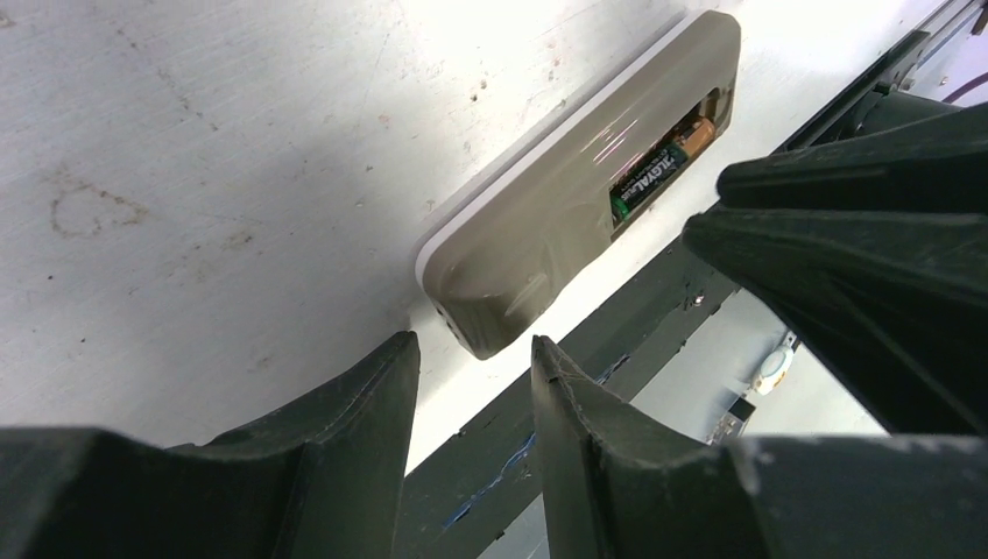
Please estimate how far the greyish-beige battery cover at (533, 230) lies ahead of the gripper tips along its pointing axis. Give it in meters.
0.015 m
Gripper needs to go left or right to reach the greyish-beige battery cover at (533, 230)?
right
